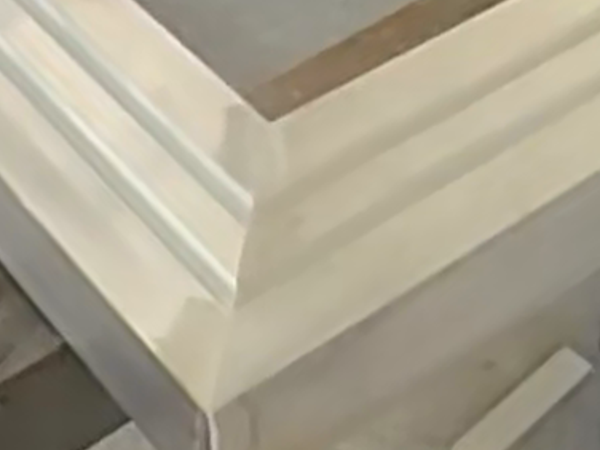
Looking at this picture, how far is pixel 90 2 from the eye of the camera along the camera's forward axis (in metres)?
0.569

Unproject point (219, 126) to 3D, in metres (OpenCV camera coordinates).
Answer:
(-0.032, -0.039, 0.513)

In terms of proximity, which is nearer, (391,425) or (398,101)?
(398,101)

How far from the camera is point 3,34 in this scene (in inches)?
21.82

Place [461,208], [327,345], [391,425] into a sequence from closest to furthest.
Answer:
[327,345] < [461,208] < [391,425]

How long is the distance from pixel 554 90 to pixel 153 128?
0.546 feet

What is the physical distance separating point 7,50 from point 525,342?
2.061 feet

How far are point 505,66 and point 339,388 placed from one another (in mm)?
165

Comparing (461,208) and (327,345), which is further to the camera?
(461,208)

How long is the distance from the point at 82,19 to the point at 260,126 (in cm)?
10.6

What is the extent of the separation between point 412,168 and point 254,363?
11.7 centimetres

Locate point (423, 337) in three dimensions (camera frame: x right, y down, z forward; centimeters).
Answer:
(4.7, 4.3, 48.5)

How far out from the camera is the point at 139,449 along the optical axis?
995mm

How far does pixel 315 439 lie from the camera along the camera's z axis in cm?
47.5

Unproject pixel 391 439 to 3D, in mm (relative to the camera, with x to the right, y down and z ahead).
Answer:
(71, 167, 987)

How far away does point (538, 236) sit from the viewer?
1.633ft

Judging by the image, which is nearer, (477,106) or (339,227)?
(339,227)

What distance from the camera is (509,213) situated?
484 mm

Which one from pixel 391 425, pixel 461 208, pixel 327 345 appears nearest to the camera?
pixel 327 345

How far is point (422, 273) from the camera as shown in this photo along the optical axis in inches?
17.96

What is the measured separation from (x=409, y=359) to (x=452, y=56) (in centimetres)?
13.6

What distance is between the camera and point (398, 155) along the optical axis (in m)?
0.506

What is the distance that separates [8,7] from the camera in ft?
1.851
